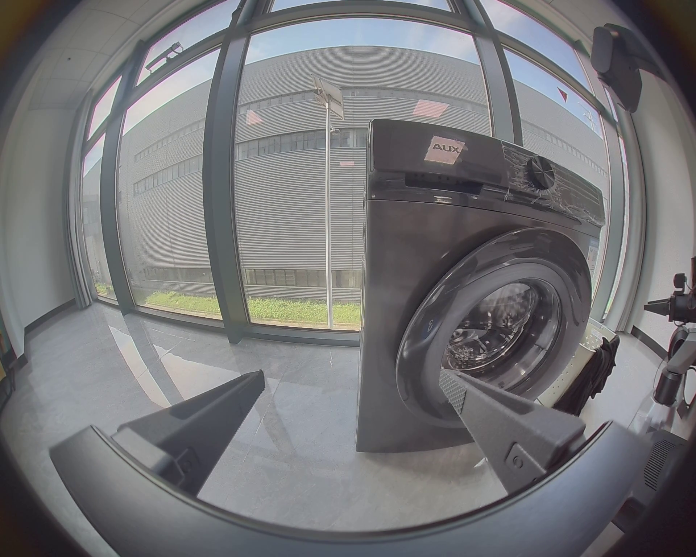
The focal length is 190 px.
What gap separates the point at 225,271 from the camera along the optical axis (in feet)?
2.81

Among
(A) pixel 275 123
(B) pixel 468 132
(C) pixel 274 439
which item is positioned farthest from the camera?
(A) pixel 275 123

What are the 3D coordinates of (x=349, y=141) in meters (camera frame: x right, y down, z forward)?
(0.012, -0.612, 0.732)

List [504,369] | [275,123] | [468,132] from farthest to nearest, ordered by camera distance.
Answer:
[275,123] > [504,369] > [468,132]

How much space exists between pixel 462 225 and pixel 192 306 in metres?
1.51

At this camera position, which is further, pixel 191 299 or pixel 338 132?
pixel 191 299

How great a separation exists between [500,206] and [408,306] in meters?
0.21

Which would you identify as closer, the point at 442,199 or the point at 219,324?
the point at 442,199

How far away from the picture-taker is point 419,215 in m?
0.24

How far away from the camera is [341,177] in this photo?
0.79m

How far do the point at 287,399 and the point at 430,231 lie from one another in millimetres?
760

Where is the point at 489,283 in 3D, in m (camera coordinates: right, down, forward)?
(0.213, 0.007, 0.241)

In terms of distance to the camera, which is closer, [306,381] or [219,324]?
[306,381]

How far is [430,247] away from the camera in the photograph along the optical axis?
251 mm

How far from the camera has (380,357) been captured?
1.037 ft

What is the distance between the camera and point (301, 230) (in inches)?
34.66

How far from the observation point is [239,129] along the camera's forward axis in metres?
0.73

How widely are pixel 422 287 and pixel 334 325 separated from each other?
0.81 meters

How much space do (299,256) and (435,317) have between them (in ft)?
2.55

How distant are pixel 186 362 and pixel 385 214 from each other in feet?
3.76

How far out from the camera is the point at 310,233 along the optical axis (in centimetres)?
88.1

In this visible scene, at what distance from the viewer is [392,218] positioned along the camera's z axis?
0.798 feet

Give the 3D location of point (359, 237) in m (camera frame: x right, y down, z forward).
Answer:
(0.059, -0.194, 0.873)
